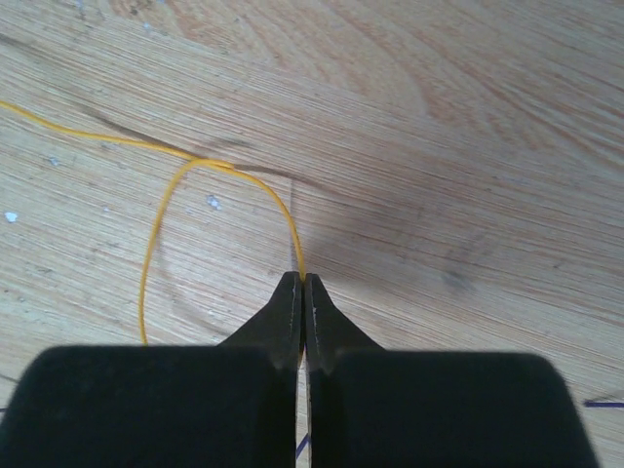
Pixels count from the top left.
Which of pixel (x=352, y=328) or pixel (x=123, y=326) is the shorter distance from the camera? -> pixel (x=352, y=328)
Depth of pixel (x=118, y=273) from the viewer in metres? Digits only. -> 0.168
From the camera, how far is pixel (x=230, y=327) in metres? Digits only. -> 0.172
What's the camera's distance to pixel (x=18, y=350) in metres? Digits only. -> 0.187
